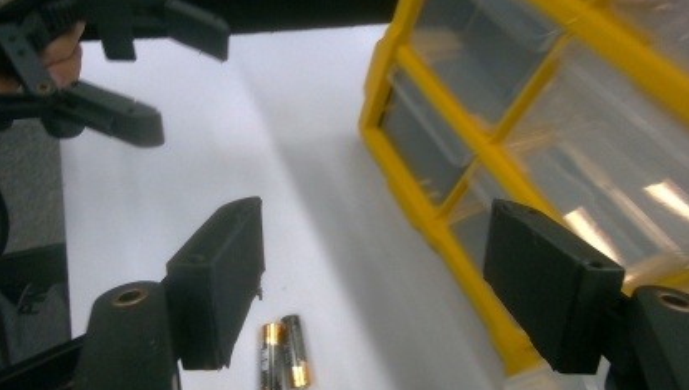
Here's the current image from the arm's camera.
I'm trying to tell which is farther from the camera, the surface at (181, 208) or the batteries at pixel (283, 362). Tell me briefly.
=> Farther: the surface at (181, 208)
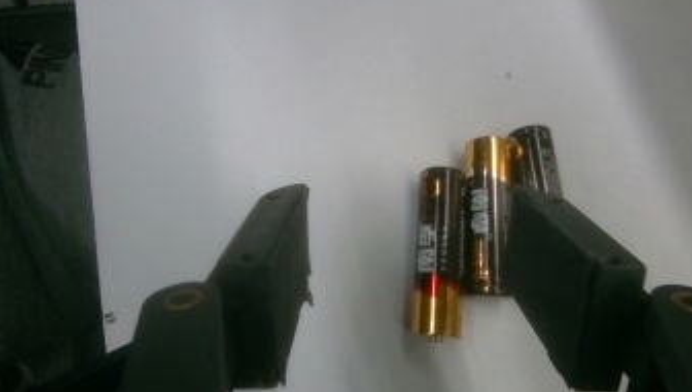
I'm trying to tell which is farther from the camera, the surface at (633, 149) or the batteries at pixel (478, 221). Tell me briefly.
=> Farther: the surface at (633, 149)
